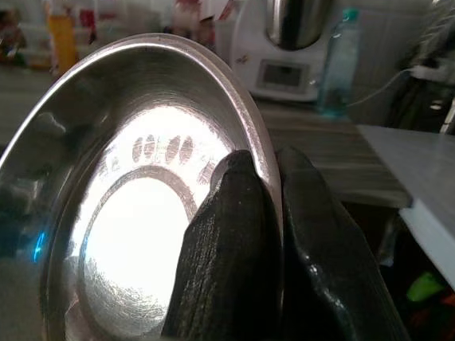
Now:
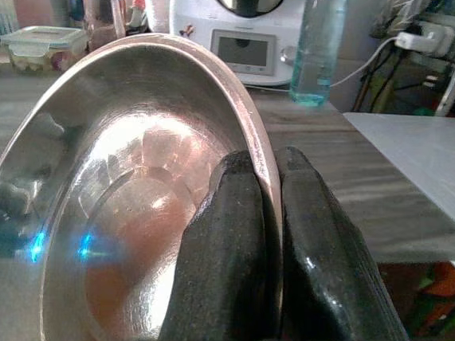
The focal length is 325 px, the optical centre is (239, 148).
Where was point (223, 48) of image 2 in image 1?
[268, 73]
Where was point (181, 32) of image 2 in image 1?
[238, 59]
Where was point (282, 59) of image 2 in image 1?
[311, 82]
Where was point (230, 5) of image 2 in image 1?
[277, 42]
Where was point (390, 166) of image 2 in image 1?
[376, 158]
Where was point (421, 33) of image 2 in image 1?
[436, 66]
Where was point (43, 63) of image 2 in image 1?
hidden
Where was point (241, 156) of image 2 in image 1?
on the gripper
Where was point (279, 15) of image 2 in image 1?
[312, 50]
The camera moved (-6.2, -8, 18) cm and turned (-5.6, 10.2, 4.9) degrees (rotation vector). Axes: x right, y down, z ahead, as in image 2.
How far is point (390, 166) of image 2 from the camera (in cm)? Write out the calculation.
In image 1: (376, 158)
Lens distortion: small
Without the rotation = (376, 158) rotated by (5.6, -10.2, -4.9) degrees = (311, 118)
Shift in x = 311 - 390 = -79 px
Pixels from centre = 311 - 239 = 72 px
Depth = (focal length * move right - pixels from centre * move ahead) / shift = (325 * (-6.2) - 72 * 18) / (-79) = (-2015 - 1296) / (-79) = -3311 / (-79) = 41.9 cm
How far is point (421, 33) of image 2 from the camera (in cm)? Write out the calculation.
In image 1: (436, 66)
Lens distortion: small
Without the rotation = (436, 66) rotated by (5.6, -10.2, -4.9) degrees = (360, 26)
Shift in x = 360 - 421 = -61 px
Pixels from centre = 360 - 239 = 121 px
Depth = (focal length * move right - pixels from centre * move ahead) / shift = (325 * (-6.2) - 121 * 18) / (-61) = (-2015 - 2178) / (-61) = -4193 / (-61) = 68.7 cm
